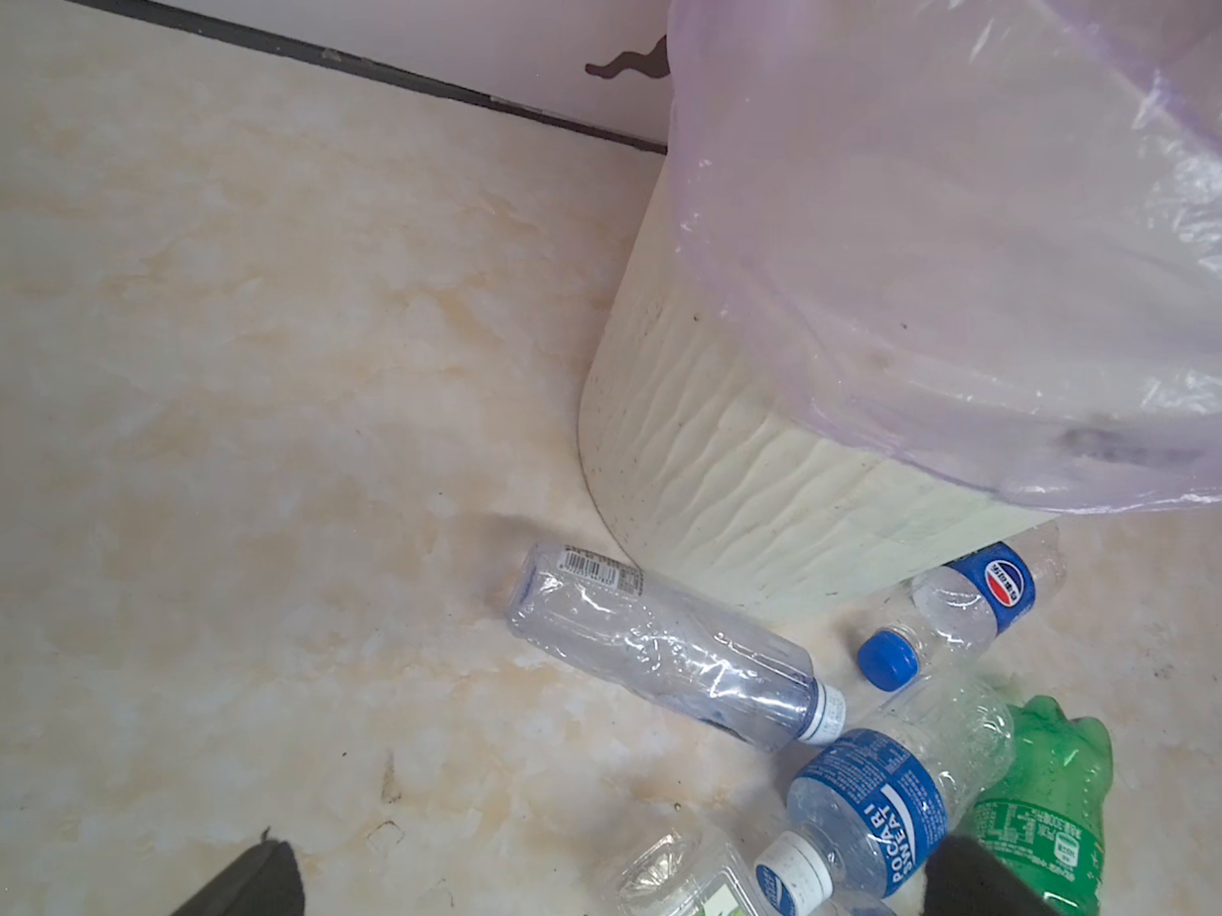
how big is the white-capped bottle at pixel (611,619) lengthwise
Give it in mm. approximately 182 millimeters
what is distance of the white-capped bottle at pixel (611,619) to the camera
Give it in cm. approximately 31.9 centimeters
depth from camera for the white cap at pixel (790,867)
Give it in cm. approximately 30.5 centimeters
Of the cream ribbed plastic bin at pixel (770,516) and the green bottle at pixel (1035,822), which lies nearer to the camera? the cream ribbed plastic bin
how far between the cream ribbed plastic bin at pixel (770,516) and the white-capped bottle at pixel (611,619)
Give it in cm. approximately 8.9 centimeters
